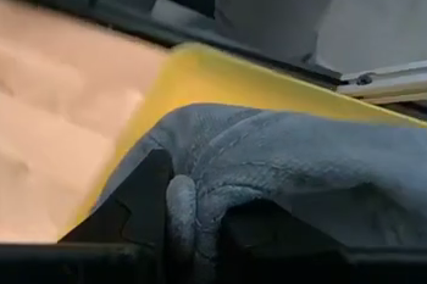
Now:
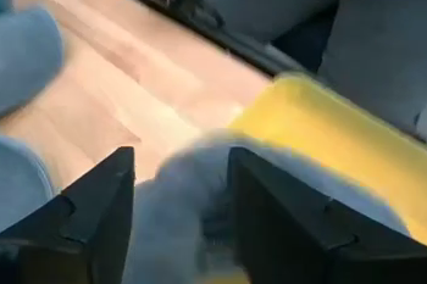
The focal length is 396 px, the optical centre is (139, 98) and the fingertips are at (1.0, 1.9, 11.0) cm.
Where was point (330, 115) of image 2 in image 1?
[235, 78]
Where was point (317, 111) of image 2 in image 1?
[221, 78]
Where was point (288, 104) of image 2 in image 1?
[190, 76]
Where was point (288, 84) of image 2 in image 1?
[185, 57]
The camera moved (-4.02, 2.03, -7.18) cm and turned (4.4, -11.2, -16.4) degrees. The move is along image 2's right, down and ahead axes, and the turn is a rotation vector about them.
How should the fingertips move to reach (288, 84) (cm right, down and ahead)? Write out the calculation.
Same point in image 1: (185, 57)
Lens distortion: small
Corrected for the turn = (185, 57) rotated by (-4.4, 11.2, 16.4) degrees = (271, 113)
Parallax in y = 113 - 84 = 29 px
Pixels from centre = 113 - 98 = 15 px
Depth = (focal length * move down - pixels from centre * move ahead) / parallax = (396 * 2.03 - 15 * (-7.18)) / 29 = (803.88 - (-107.7)) / 29 = 911.58 / 29 = 31.4 cm
Right of the camera = (x - centre x) * depth / focal length = (288 - 139) * 31.4 / 396 = 11.8 cm
Down from the camera = (y - centre y) * depth / focal length = (84 - 98) * 31.4 / 396 = -1.1 cm
From the fingertips = (right, down, depth) - fingertips = (11.8, -1.1, 31.4) - (1.0, 1.9, 11.0) = (10.8, -3.0, 20.4) cm
If I closed now, would that point be between the fingertips? no
